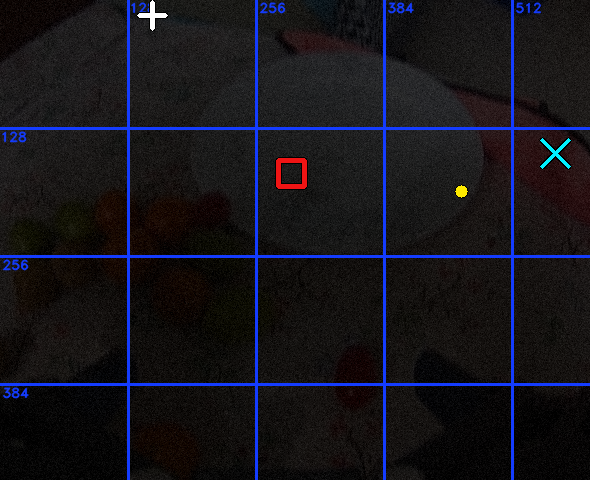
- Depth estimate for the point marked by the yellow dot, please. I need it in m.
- 0.260 m
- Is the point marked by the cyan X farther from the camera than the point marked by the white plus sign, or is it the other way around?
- the point marked by the white plus sign
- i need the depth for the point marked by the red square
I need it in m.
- 0.292 m
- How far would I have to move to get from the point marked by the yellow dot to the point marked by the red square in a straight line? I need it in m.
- 0.115 m
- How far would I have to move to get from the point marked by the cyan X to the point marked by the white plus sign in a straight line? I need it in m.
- 0.495 m
